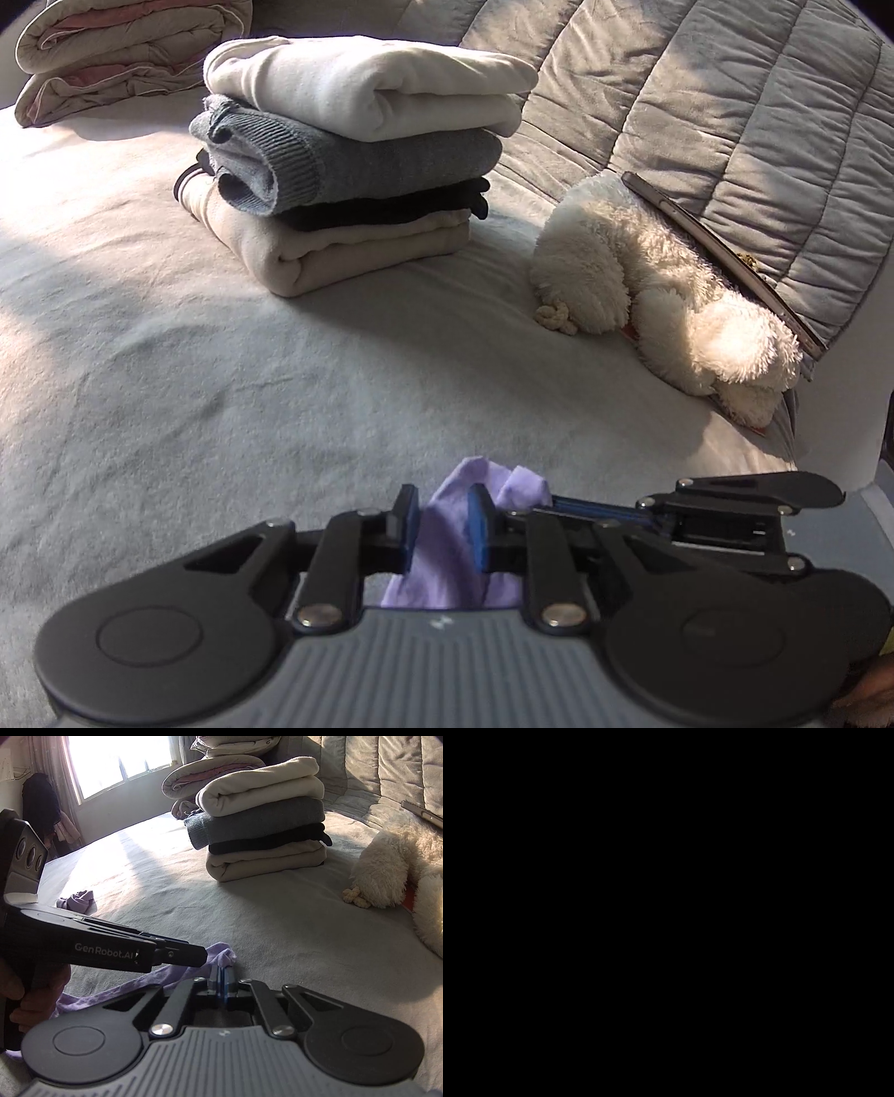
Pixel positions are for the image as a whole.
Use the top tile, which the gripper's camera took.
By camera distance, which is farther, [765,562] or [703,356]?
[703,356]

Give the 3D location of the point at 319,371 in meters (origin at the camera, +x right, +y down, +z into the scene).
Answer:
(-0.060, -0.011, 0.203)

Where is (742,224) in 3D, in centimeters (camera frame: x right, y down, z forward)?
(37.2, -20.9, 38.3)

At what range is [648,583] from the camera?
2.53 inches

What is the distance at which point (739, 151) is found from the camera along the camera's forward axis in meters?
0.349

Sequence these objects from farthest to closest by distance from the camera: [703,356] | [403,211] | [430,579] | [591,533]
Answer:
[703,356] → [403,211] → [430,579] → [591,533]

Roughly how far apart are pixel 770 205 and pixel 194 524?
23.77 inches

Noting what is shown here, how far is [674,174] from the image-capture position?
0.408 metres

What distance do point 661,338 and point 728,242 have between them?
0.256 meters

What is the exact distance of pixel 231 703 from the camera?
3.8 centimetres

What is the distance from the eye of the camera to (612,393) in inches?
10.55

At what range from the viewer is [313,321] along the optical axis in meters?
0.224

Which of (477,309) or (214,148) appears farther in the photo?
(477,309)

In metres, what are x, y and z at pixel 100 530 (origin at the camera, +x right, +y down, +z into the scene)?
(-0.128, 0.051, 0.112)

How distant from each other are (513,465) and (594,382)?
0.107 meters

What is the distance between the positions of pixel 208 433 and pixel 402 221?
17.7 cm

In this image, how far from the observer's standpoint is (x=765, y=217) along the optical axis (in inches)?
14.17

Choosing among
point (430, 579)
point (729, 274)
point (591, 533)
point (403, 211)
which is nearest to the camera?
point (591, 533)

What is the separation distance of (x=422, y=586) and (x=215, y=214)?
0.818 ft

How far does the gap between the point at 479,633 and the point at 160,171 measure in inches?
17.15

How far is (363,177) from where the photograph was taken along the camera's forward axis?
0.196 meters

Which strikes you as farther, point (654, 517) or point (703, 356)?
point (703, 356)

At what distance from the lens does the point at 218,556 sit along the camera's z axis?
0.076 metres
